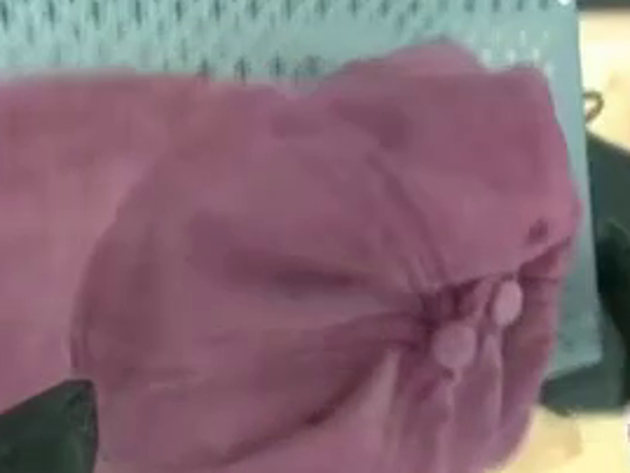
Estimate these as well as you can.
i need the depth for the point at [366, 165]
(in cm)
21.5 cm
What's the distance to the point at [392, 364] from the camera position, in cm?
23.4 cm
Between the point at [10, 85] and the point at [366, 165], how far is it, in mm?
111 mm
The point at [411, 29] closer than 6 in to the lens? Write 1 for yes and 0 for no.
0
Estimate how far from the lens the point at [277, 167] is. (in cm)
21.5 cm
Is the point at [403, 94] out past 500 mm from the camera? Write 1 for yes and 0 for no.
0
